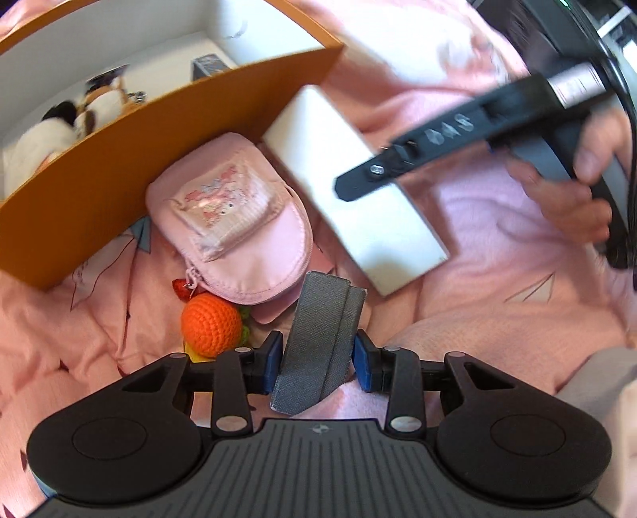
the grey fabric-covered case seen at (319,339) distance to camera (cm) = 14
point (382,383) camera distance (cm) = 10
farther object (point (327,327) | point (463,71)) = point (463,71)
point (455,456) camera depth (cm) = 5
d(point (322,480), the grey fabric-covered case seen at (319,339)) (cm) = 10
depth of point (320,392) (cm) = 13
